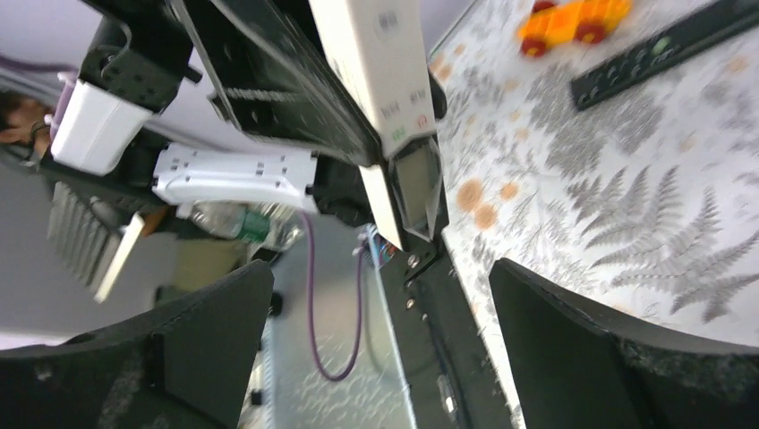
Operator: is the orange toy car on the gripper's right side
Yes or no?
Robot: yes
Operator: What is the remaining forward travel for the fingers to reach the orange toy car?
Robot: 308 mm
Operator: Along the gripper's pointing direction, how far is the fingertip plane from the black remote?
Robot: 228 mm
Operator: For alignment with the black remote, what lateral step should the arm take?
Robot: 244 mm to the right
